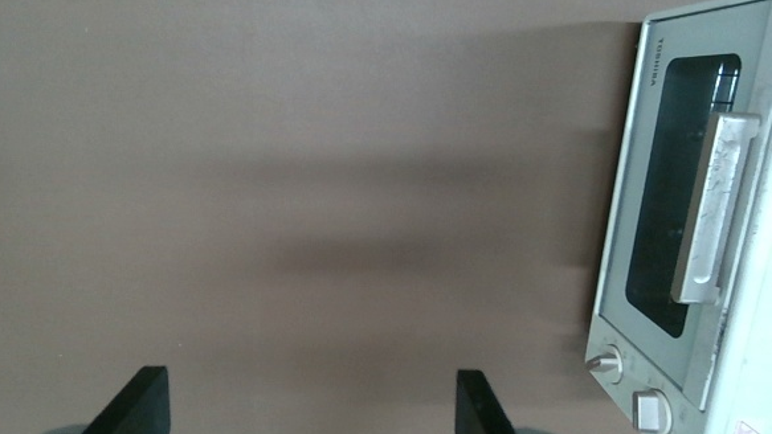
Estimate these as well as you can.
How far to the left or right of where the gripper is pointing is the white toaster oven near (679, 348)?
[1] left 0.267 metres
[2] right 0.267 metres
[2] right 0.267 metres
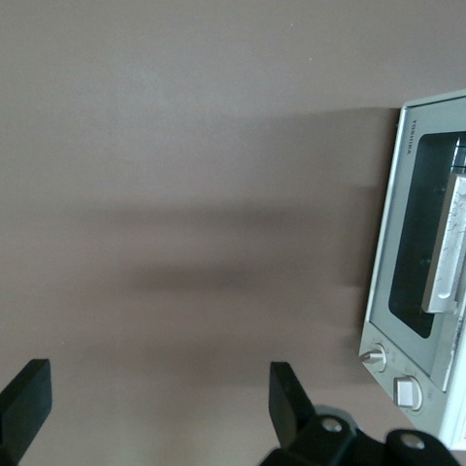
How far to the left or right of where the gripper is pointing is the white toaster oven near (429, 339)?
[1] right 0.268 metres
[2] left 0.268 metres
[1] right 0.268 metres
